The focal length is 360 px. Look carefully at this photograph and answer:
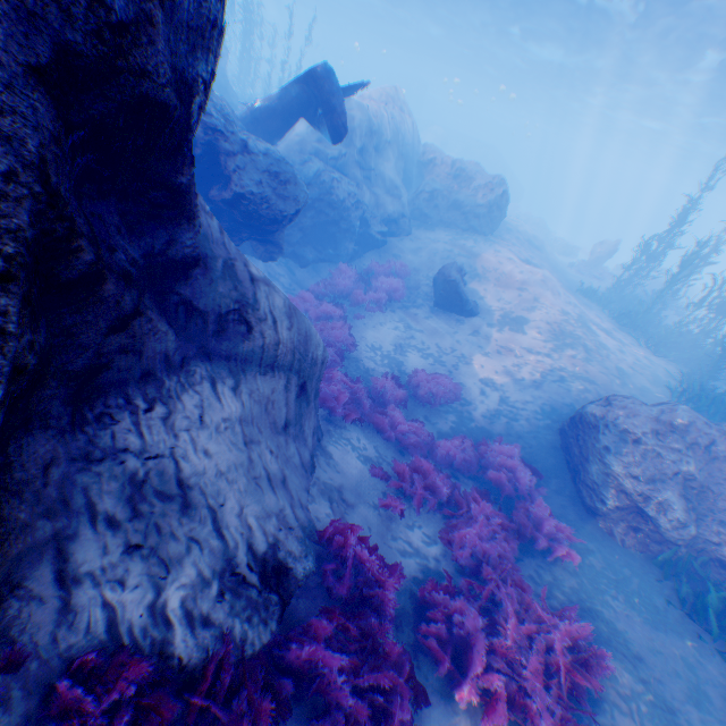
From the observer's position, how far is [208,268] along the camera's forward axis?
397cm

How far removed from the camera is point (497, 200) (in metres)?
18.5

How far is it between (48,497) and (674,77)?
37405 mm

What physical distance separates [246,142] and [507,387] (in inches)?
376

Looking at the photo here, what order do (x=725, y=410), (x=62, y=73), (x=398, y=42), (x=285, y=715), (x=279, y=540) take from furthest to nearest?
(x=398, y=42) > (x=725, y=410) > (x=279, y=540) > (x=285, y=715) > (x=62, y=73)

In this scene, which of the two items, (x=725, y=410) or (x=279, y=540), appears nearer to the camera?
(x=279, y=540)

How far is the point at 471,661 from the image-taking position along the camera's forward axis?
165 inches

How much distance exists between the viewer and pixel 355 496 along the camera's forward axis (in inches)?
242

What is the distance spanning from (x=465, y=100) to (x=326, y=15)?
30.5 m

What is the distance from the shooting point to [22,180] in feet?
5.40

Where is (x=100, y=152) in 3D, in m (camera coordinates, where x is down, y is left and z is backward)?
(-1.37, 1.71, -2.36)

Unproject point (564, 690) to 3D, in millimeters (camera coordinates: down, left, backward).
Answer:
(4018, -2472, -4457)

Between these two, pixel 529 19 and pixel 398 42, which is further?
pixel 398 42

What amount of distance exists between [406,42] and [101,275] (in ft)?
189

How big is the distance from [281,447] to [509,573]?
3986 mm

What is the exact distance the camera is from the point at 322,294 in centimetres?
1321

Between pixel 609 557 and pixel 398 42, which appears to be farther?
pixel 398 42

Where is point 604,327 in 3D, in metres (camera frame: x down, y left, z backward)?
(-1.50, -10.09, -15.19)

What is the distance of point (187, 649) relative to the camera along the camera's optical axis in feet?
8.83

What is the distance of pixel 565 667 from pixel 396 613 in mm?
2250

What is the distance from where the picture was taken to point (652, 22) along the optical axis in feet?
63.0

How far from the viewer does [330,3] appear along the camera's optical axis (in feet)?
138

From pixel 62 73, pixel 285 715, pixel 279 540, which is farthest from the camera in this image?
pixel 279 540
